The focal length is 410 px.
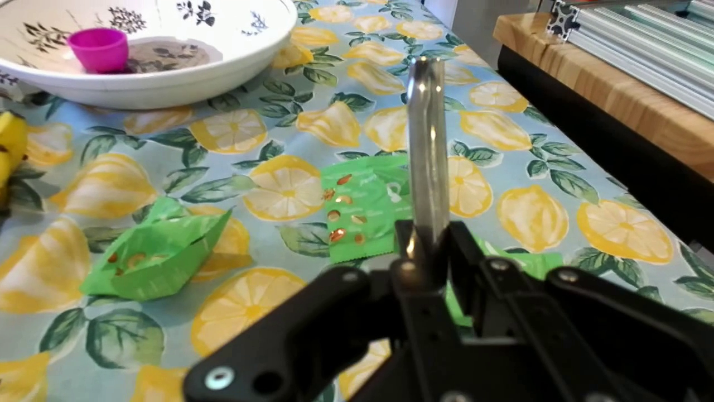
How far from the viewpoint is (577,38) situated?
49.6 cm

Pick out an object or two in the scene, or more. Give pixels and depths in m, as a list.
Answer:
- slim silver metal strip (428,145): 0.161 m

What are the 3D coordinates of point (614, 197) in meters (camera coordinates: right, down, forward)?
(0.245, -0.003, 0.391)

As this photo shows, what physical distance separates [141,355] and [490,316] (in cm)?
21.9

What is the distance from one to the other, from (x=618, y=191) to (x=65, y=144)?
52.7 cm

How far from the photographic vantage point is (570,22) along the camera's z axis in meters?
0.501

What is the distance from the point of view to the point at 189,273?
27.2cm

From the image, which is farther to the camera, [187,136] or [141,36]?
[141,36]

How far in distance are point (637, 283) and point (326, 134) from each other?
0.297 meters

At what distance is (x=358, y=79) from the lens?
1.708ft

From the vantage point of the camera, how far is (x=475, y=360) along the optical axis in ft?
0.280

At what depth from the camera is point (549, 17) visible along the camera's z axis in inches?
21.95

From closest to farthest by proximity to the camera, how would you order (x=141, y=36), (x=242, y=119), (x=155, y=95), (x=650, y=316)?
(x=650, y=316), (x=155, y=95), (x=242, y=119), (x=141, y=36)

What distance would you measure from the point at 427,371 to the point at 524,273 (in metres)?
0.063

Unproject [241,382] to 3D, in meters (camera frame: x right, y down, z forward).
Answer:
(-0.023, 0.036, 0.082)

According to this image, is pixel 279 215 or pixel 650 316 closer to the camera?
pixel 650 316

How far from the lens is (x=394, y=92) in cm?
50.6

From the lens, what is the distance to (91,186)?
31.7 centimetres
